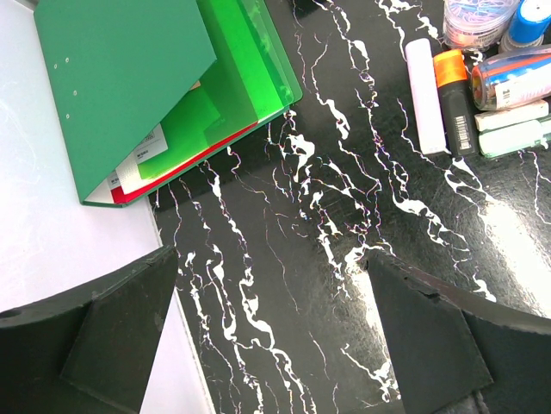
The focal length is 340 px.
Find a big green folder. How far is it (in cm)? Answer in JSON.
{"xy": [125, 60], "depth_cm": 36.9}
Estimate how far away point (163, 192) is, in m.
0.480
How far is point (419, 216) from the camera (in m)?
0.347
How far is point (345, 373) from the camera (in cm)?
36.4
